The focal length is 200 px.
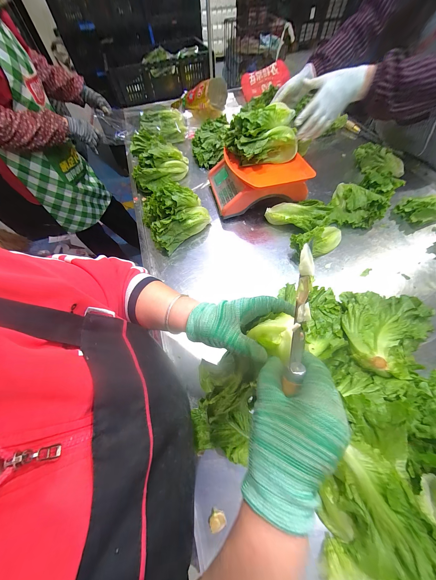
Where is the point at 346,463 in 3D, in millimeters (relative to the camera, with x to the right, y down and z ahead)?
(192, 260, 295)

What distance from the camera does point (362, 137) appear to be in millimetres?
954

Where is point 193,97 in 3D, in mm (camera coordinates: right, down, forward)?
(-122, -959, 984)

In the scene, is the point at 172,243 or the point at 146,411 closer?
the point at 146,411

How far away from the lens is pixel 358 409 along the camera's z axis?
0.323 metres

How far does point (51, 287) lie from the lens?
182 millimetres

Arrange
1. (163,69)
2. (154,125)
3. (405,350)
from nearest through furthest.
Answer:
1. (405,350)
2. (154,125)
3. (163,69)

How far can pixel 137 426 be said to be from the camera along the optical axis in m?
0.185

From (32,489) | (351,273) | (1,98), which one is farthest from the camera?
(1,98)

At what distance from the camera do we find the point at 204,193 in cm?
75.6

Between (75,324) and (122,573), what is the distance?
186 millimetres

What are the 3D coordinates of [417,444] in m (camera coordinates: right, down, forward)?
(0.316, 0.245, 0.313)

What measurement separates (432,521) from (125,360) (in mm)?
468

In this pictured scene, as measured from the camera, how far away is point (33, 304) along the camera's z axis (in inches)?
6.82

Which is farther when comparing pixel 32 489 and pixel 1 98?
pixel 1 98

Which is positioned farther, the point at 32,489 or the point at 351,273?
the point at 351,273

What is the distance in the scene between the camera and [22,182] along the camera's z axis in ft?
2.754

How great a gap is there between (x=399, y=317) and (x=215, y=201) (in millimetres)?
628

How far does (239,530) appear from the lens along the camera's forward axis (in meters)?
0.146

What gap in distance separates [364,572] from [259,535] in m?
0.325

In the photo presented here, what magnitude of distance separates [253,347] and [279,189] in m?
0.596

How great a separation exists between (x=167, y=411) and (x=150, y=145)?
849 mm

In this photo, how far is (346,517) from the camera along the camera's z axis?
1.007 feet
